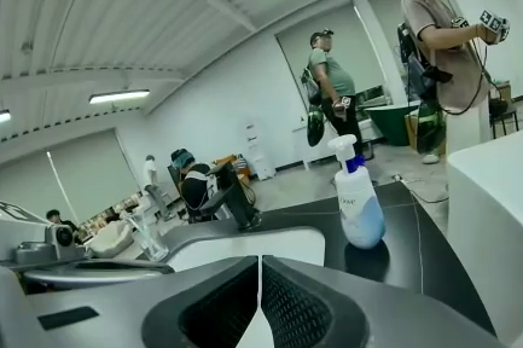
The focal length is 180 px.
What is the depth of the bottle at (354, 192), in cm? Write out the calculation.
Physical size ≈ 4.9 cm
Endpoints: (337, 198), (372, 187)
Apparent size = √((372 - 337)² + (198 - 187)²) = 37 px
Distance from the camera = focal length × physical size / apparent size = 180 × 4.9 / 37 = 23.8 cm
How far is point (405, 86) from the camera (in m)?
2.55
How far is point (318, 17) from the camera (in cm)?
269.2
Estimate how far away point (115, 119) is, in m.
3.84
